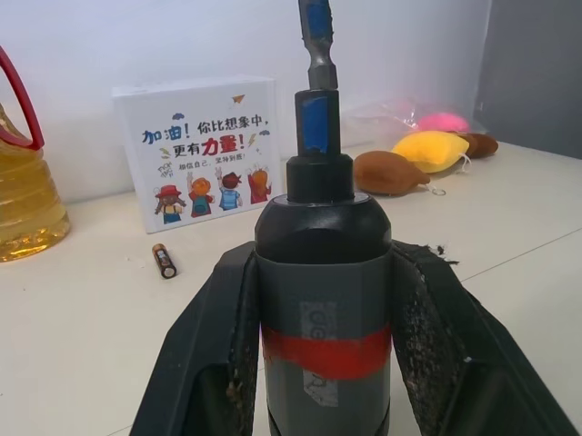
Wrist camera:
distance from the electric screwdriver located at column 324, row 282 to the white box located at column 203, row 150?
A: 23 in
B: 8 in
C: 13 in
C
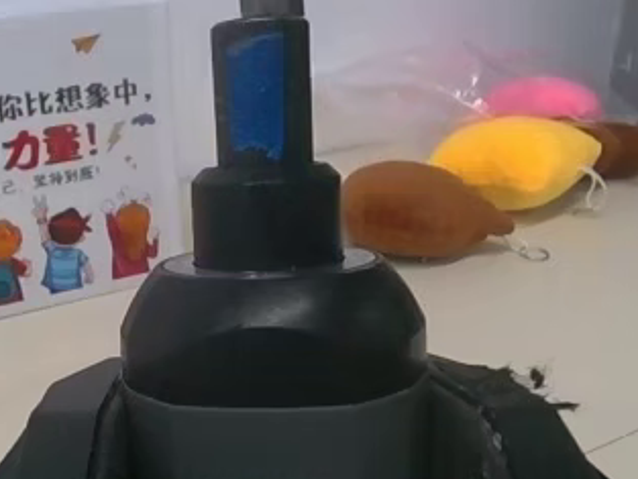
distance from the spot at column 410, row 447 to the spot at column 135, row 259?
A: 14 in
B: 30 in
A
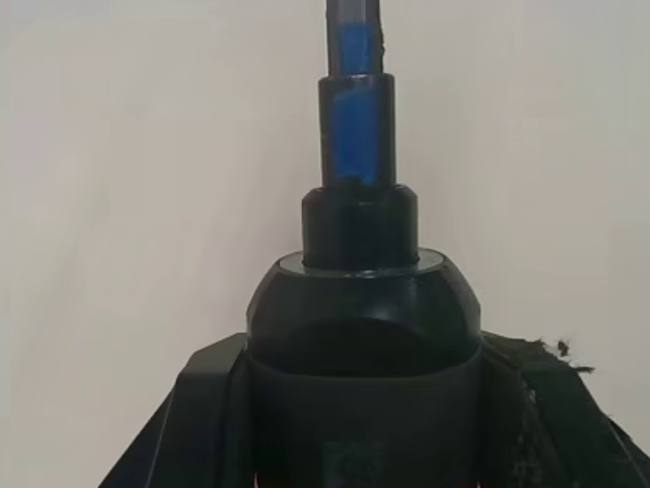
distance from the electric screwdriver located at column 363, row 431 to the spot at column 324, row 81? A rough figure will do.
2 in.
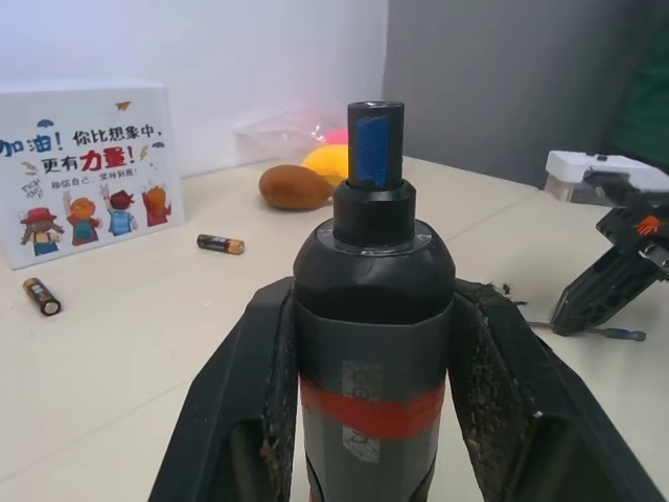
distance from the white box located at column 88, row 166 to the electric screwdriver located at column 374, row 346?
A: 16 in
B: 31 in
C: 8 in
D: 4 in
A
